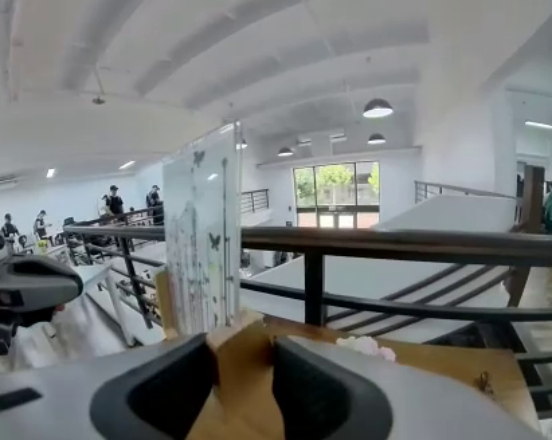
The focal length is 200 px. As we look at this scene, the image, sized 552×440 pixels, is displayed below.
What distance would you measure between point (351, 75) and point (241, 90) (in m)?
2.500

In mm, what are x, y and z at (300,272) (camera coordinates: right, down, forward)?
(293, 625, 2364)

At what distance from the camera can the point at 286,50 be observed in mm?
3304

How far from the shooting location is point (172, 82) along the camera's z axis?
11.710 feet

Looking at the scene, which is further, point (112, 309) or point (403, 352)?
point (112, 309)

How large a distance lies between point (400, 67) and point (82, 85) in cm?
627.7

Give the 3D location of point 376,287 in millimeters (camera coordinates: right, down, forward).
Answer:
(1033, 668, 1927)

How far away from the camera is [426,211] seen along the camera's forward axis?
5.501ft

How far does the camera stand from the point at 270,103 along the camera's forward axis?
5021mm

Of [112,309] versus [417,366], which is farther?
[112,309]

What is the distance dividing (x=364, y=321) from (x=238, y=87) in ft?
16.150

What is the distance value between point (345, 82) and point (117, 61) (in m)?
4.677

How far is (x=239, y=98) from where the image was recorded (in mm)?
4599

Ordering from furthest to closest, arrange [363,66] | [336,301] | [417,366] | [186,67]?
[363,66] > [186,67] > [336,301] > [417,366]

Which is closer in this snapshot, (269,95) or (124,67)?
(124,67)

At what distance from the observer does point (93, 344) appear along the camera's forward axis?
1246 millimetres

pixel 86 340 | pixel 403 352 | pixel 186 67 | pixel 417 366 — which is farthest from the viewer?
pixel 186 67

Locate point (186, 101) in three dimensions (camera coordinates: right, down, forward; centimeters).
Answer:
(-218.8, -306.6, 446.3)

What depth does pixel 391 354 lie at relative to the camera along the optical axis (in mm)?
372

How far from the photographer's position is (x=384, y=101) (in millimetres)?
3028

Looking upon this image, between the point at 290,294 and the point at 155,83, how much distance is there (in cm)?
469.0

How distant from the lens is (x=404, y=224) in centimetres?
179.0

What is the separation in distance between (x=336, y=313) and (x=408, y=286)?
0.832 metres
